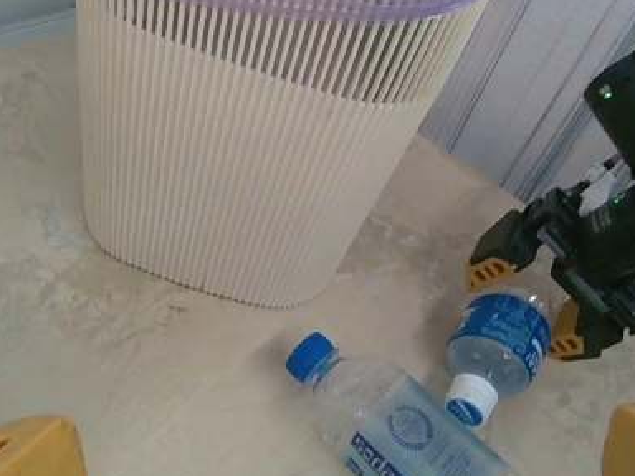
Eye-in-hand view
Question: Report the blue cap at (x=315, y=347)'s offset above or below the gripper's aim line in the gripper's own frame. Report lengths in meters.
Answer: 0.194 meters down

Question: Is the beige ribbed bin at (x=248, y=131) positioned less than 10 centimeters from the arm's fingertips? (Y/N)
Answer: N

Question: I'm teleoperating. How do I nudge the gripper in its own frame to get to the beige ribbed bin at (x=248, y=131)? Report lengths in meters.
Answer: 0.049 meters to the left / 0.050 meters down / 0.270 meters forward

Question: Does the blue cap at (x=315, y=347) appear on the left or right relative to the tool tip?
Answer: Left

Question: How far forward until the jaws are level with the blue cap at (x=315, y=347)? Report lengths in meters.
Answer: Approx. 0.262 meters

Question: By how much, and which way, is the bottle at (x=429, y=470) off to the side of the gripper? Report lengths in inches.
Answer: 2.1 inches to the right

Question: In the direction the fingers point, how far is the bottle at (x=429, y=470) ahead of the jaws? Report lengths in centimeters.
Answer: Approx. 18.9 centimeters

